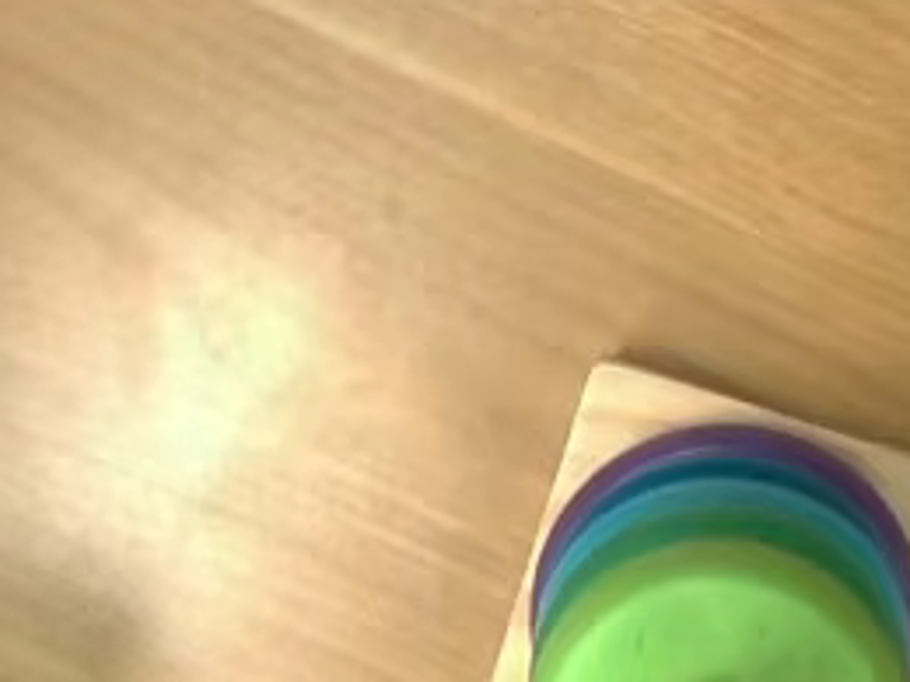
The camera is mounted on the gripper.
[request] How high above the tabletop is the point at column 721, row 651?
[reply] ~11.8 cm.
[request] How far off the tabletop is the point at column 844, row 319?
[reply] ~0.0 cm.
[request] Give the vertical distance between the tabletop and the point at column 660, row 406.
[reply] ~2.0 cm.
